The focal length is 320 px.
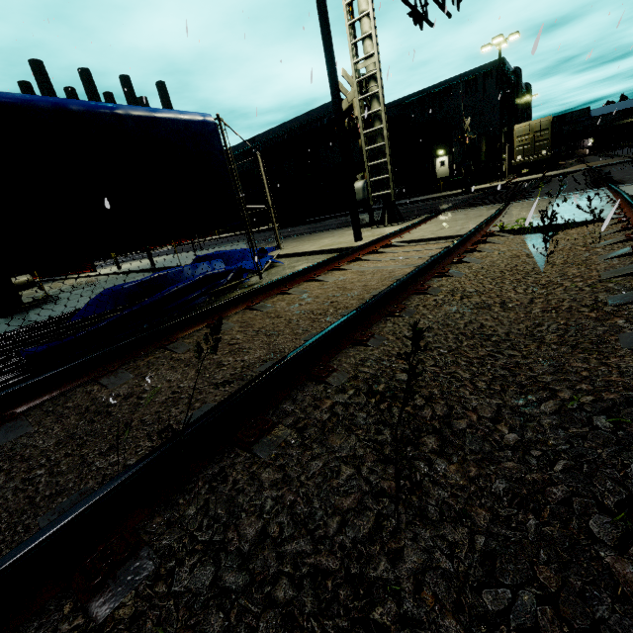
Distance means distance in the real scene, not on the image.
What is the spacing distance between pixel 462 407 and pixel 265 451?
42.4 inches

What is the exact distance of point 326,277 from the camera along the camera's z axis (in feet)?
17.1

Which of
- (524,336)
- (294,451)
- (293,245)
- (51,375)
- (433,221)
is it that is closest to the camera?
(294,451)

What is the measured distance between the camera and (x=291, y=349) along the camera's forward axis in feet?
8.96

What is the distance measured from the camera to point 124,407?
236 cm

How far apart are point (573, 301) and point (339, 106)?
7.27 meters

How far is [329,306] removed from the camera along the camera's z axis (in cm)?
375

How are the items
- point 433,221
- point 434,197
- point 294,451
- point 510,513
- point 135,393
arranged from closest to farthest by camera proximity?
point 510,513
point 294,451
point 135,393
point 433,221
point 434,197

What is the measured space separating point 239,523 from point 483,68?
63749mm

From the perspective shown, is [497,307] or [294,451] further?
[497,307]

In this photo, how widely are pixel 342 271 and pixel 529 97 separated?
59.0 meters

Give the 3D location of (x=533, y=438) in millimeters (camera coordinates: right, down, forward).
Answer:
(1007, 566, 1468)

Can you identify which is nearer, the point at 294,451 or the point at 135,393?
the point at 294,451

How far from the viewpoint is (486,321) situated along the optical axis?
266cm

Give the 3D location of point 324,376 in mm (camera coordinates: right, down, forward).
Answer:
(55, 390, 2061)

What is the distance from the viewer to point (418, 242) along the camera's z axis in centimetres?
716

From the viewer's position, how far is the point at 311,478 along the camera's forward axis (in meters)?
1.40

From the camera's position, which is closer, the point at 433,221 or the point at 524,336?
the point at 524,336

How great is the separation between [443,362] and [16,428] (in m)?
3.12

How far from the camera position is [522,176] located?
28109 mm

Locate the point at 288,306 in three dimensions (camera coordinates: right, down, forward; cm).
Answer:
(-37, -13, 410)

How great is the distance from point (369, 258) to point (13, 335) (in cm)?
684

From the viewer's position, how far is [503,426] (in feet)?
5.22
